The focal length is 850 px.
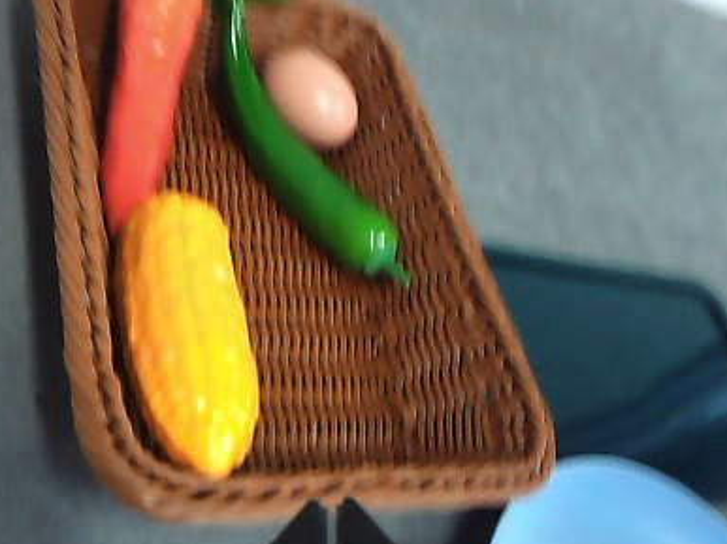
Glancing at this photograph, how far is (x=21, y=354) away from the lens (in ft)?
1.07

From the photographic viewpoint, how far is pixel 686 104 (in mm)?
807

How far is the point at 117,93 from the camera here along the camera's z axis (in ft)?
1.23

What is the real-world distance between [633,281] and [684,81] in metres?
0.34

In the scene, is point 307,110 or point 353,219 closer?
point 353,219

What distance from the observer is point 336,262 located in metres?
0.43

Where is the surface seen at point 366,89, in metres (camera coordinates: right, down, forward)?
(0.001, -0.102, 0.483)

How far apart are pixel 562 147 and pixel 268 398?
370mm

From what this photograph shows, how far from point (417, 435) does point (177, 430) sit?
150 mm

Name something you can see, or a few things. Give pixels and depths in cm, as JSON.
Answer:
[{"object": "glossy orange-yellow toy corn cob", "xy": [187, 330], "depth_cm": 28.9}, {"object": "red-orange carrot", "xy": [145, 87], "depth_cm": 37.6}, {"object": "long green pepper", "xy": [294, 164], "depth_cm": 42.4}, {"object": "pale egg", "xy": [309, 96], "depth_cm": 44.8}, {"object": "brown woven wicker basket", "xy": [471, 360], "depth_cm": 39.0}]

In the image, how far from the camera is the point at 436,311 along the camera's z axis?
16.08 inches

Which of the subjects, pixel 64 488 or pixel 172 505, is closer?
pixel 172 505

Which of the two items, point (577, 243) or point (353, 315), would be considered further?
point (577, 243)

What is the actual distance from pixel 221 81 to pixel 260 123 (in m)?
0.04

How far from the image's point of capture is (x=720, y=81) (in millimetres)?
883

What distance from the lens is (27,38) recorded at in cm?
43.1

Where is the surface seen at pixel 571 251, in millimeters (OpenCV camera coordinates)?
(136, -13, 567)

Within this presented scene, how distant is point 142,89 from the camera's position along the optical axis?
37.5 cm
